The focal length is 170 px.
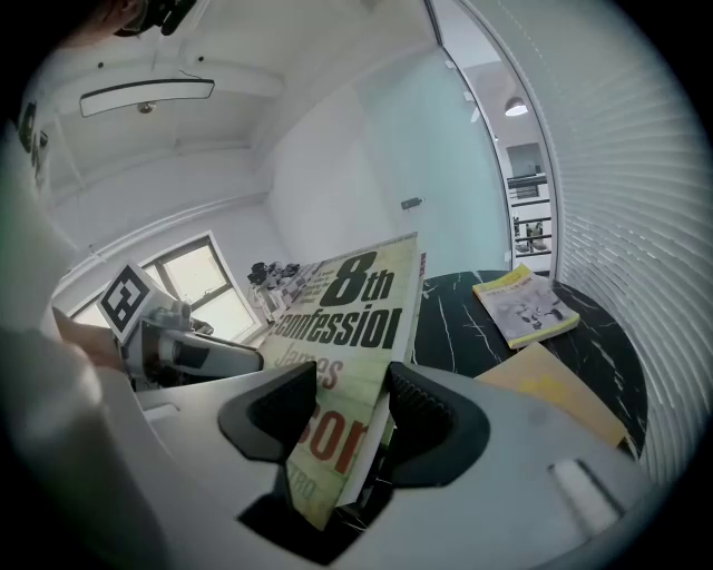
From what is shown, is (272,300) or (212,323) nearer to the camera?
(272,300)

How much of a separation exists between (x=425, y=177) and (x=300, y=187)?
161.8 cm

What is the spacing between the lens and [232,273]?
2.281 m

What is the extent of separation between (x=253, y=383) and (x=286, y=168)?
2.713 metres

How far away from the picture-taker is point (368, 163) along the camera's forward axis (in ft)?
4.845

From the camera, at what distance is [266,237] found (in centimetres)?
269.7

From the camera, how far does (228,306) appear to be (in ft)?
7.841

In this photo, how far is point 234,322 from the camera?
2.438m

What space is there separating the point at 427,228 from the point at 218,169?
306.5cm

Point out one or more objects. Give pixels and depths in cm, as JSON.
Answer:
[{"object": "bench", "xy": [456, 323], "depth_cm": 39.9}]

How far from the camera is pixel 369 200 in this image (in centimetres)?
167.6

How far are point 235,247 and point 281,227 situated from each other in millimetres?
820

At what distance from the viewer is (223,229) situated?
2159 mm

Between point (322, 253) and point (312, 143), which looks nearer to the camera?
point (312, 143)

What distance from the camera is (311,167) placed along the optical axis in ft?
5.982

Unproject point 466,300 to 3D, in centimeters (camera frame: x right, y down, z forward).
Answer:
(33.2, 5.9, 46.0)

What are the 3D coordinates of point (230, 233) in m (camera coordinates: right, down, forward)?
(-2.026, -0.755, 2.239)

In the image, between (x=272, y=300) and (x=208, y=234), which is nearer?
(x=272, y=300)
